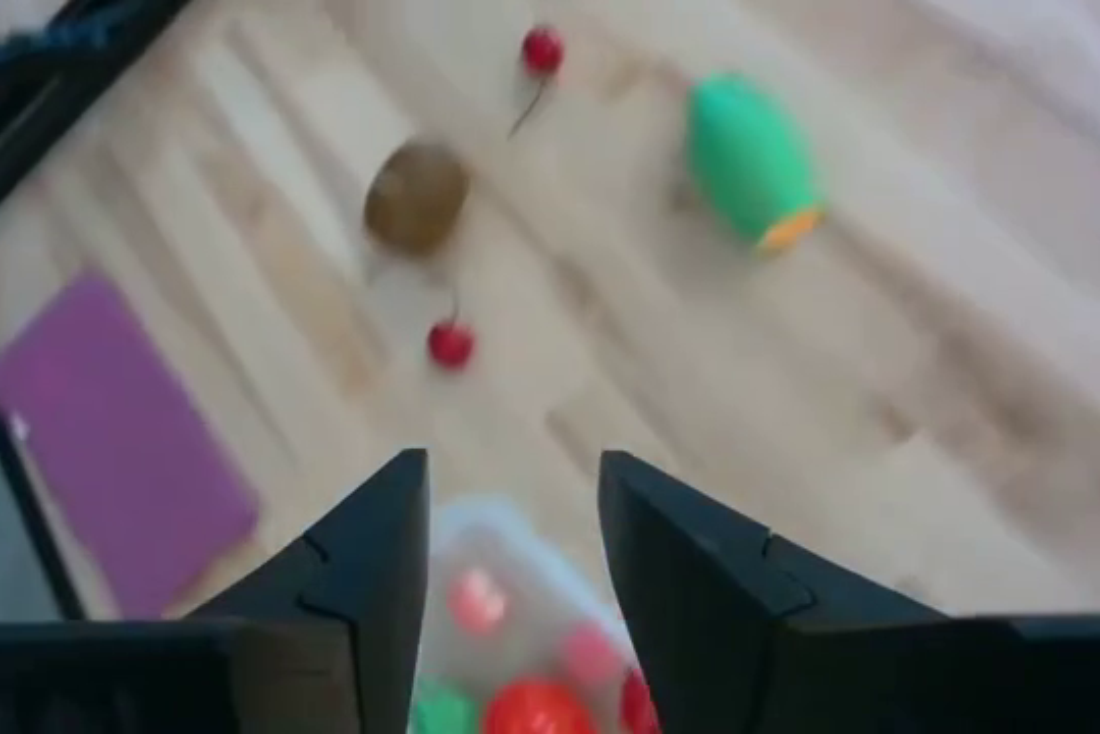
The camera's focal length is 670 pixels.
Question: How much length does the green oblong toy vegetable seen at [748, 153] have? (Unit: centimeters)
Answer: 8.9 centimeters

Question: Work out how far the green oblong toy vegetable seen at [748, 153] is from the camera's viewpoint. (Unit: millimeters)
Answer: 306 millimeters

